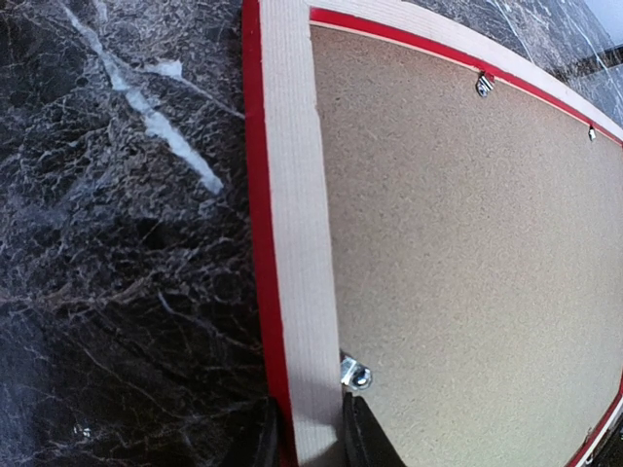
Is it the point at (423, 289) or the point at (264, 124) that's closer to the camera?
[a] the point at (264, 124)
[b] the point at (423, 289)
[a] the point at (264, 124)
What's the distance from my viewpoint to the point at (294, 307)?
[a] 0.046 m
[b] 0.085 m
[b] 0.085 m
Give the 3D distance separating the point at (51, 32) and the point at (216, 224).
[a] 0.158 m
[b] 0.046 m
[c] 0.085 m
[c] 0.085 m
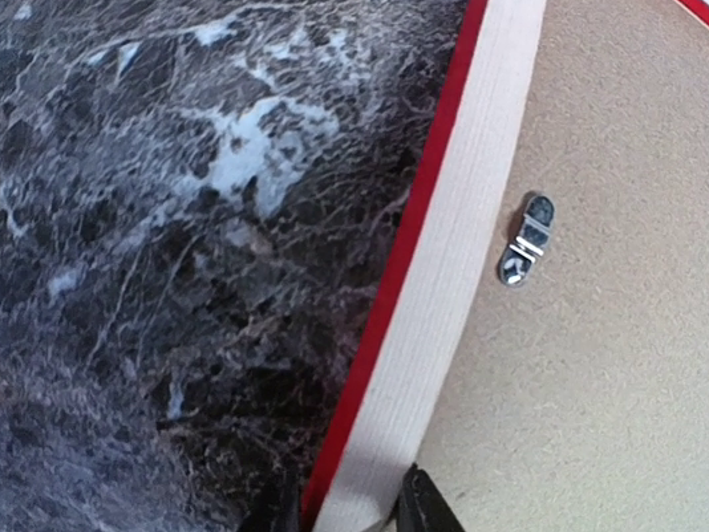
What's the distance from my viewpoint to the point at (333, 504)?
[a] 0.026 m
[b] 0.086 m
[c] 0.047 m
[b] 0.086 m
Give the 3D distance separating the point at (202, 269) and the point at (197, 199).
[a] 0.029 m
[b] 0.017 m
[b] 0.017 m
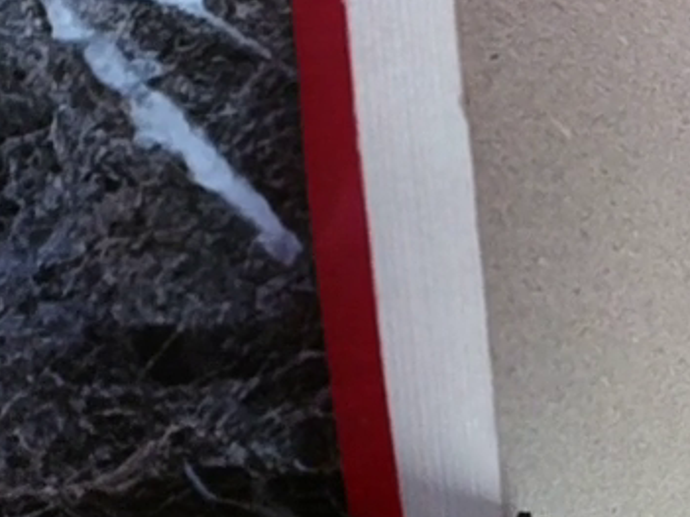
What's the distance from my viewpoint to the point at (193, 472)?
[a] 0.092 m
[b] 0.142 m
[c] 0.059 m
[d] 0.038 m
[a] 0.092 m
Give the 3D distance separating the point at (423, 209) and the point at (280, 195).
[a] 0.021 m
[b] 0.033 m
[a] 0.021 m
